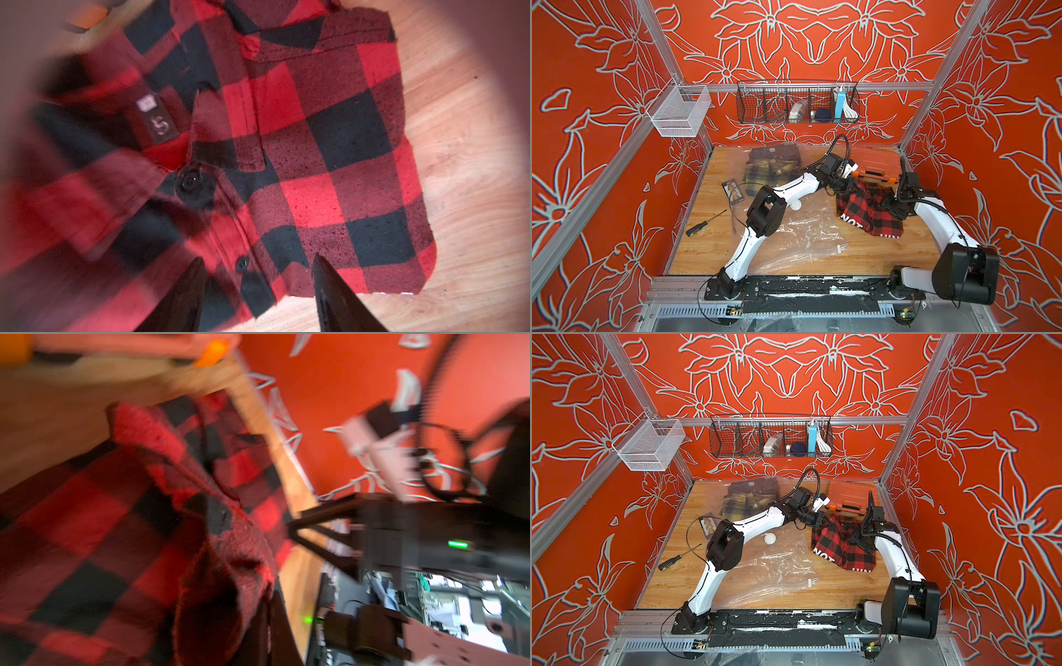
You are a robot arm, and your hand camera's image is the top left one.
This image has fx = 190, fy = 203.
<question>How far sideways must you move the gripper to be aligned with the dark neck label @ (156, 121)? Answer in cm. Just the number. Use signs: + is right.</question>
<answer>-9.8</answer>
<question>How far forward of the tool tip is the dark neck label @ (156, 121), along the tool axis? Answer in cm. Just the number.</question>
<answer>10.7</answer>
